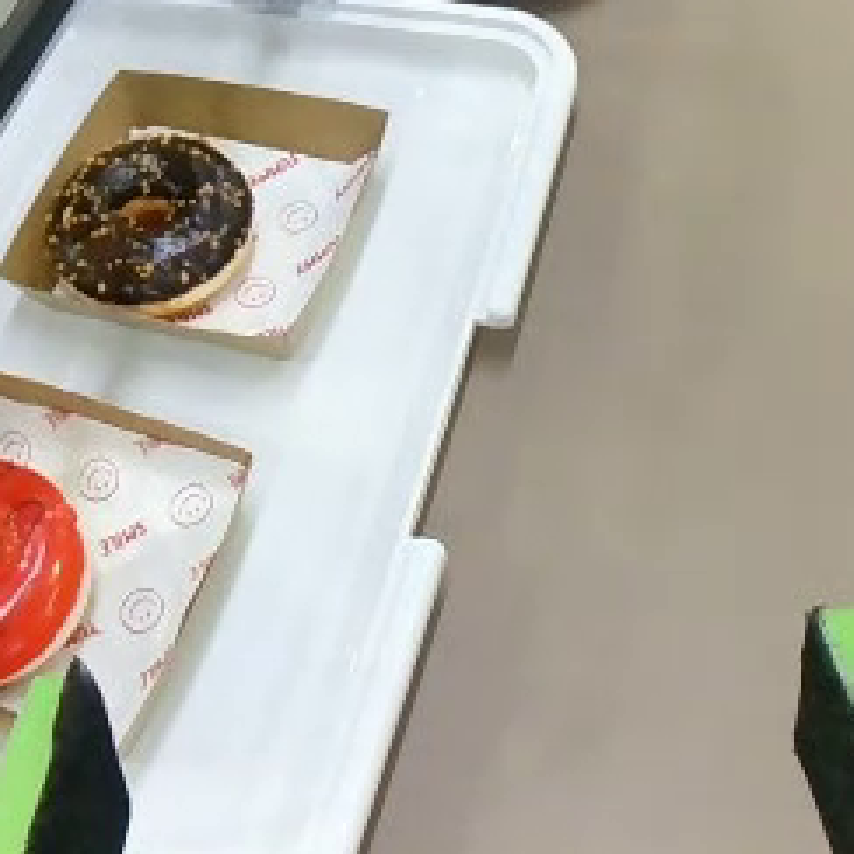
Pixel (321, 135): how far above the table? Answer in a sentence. It's 1.9 centimetres up.
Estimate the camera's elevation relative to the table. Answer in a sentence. It's 44.5 centimetres up.
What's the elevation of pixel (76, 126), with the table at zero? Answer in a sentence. It's 2.0 centimetres up.
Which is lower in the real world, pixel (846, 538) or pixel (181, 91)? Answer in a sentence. It's pixel (846, 538).
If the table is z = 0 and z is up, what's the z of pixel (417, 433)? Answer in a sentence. Its height is 1.6 centimetres.
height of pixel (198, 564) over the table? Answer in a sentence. It's 1.6 centimetres up.
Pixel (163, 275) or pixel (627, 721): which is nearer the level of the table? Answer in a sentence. It's pixel (627, 721).
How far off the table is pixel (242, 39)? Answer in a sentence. Its height is 2.1 centimetres.
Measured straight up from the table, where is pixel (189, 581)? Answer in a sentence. Its height is 1.5 centimetres.
